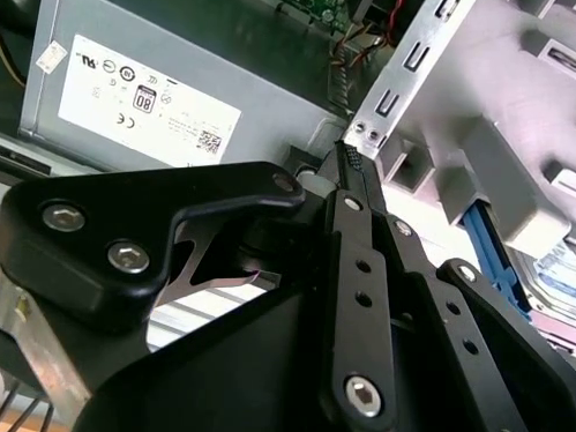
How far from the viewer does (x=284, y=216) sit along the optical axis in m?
0.110

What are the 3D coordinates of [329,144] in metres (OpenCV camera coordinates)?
(0.020, -0.033, 0.212)

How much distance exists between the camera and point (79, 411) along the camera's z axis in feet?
0.221

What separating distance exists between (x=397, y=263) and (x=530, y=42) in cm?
28.9

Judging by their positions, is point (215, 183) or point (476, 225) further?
point (476, 225)

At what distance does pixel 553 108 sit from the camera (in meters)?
0.341

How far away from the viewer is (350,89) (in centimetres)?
24.2

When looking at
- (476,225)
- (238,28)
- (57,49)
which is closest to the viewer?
(57,49)

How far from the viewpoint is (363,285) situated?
0.287 ft

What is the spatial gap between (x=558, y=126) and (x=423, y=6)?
0.814ft

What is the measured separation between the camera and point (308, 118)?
0.207 metres

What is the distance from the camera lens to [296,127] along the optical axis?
0.689 feet

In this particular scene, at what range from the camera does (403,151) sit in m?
0.336

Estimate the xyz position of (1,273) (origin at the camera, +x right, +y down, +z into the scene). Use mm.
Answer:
(-47, 9, 78)

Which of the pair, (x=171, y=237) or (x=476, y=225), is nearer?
(x=171, y=237)

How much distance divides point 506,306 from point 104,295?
3.46 inches

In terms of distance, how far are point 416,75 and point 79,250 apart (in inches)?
5.82

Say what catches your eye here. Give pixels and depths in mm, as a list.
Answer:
- disk [575, 293]: 297 mm
